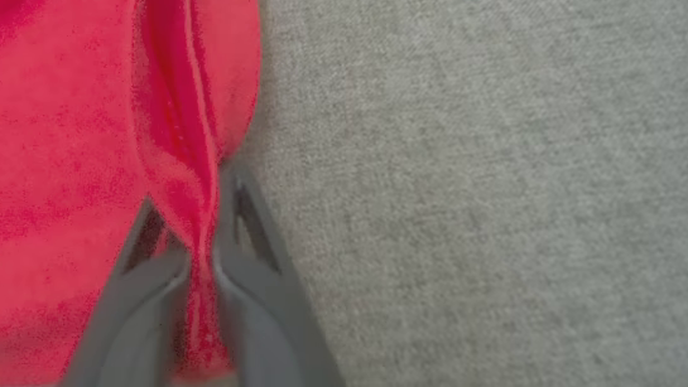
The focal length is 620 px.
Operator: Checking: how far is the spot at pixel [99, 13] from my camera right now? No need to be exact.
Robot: 12 cm
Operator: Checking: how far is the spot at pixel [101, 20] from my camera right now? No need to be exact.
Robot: 12 cm
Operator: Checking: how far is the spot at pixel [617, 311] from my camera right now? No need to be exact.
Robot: 10 cm
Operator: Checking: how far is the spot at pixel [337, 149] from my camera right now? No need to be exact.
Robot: 12 cm
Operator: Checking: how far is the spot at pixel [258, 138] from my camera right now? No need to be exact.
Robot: 12 cm
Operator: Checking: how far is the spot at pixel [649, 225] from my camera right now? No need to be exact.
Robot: 11 cm
